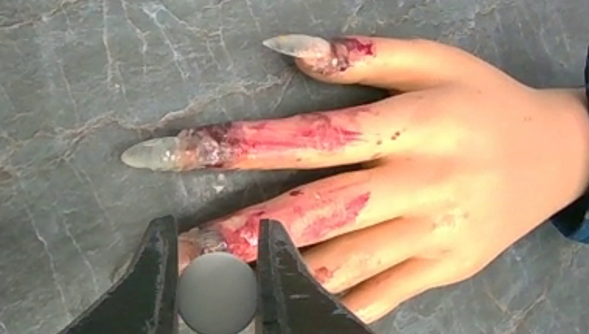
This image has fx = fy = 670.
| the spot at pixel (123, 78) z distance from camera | 18.7 cm |
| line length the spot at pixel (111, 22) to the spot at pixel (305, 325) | 12.6 cm |
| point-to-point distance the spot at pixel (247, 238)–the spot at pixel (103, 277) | 4.1 cm |
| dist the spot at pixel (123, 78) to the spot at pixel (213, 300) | 9.2 cm |
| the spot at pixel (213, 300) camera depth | 11.8 cm |
